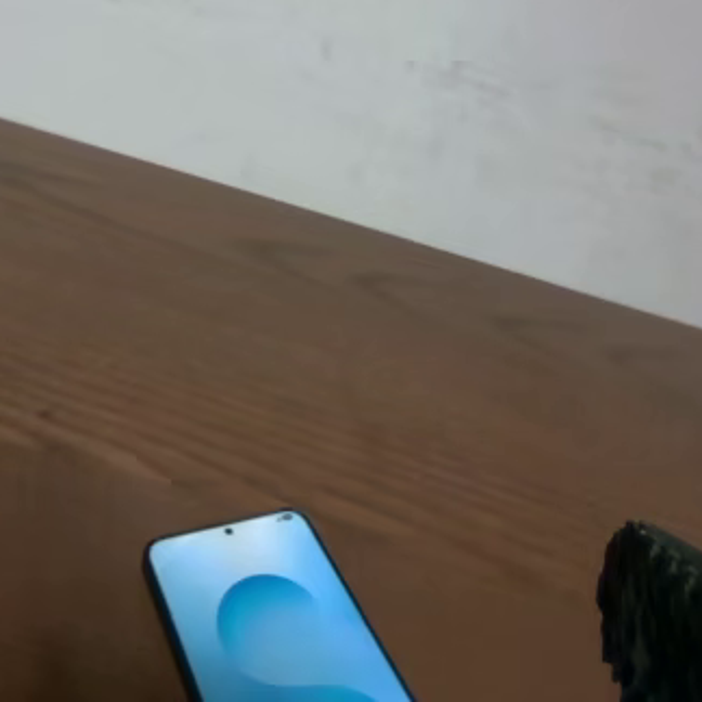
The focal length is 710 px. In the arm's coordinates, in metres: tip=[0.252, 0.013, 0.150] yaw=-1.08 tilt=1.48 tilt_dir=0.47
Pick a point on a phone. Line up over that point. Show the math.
Phone: at (271, 640)
Going straight down, the gripper lands: below the image
Gap right in the image ≈ 0.041 m
Gap up in the image ≈ 0.093 m
Image right, in the arm's axes = (cos(yaw), sin(yaw)) = (cos(-1.08), sin(-1.08)) = (0.471, -0.882)
Image up, in the arm's axes = (-sin(yaw), cos(yaw)) = (0.882, 0.471)
Move = gap right · image right + gap up · image up = 0.041 · (0.471, -0.882) + 0.093 · (0.882, 0.471) = (0.101, 0.008) m
New position = tip + move = (0.252, 0.013) + (0.101, 0.008) = (0.353, 0.021) m
Distance to move = √(0.101² + 0.008²) = 0.101 m
Lined up already (within 0.02 m)? 0.101 ≥ 0.02, so no
